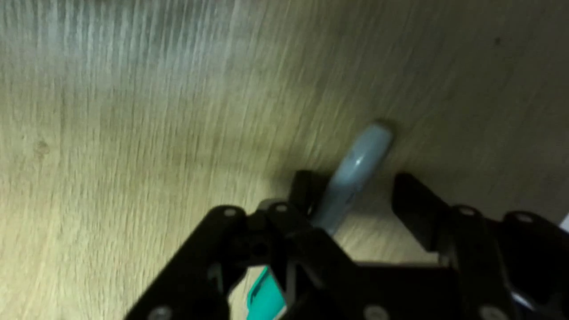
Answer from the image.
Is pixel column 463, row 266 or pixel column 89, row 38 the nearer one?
pixel column 463, row 266
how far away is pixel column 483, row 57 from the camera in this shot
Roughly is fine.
14 cm
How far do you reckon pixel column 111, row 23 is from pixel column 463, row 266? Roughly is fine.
15 cm
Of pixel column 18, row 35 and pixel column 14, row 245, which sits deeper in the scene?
pixel column 14, row 245
